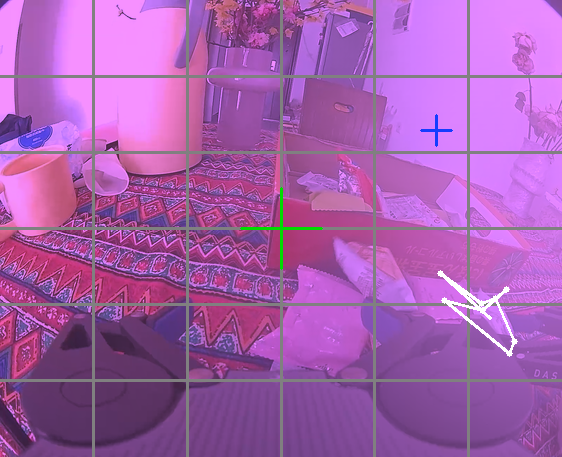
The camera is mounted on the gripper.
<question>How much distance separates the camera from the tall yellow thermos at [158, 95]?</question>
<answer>Roughly 28.2 cm.</answer>
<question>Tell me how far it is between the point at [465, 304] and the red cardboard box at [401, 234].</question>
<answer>Roughly 10.1 cm.</answer>
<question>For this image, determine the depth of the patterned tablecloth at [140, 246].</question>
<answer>Roughly 22.2 cm.</answer>
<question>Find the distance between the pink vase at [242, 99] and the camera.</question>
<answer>Roughly 43.7 cm.</answer>
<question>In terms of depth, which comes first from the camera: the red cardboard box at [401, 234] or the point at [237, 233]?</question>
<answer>The red cardboard box at [401, 234].</answer>
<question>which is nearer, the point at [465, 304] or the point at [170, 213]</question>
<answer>The point at [465, 304].</answer>
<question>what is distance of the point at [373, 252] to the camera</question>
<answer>Roughly 18.1 cm.</answer>
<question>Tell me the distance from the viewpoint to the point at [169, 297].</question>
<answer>Roughly 18.2 cm.</answer>
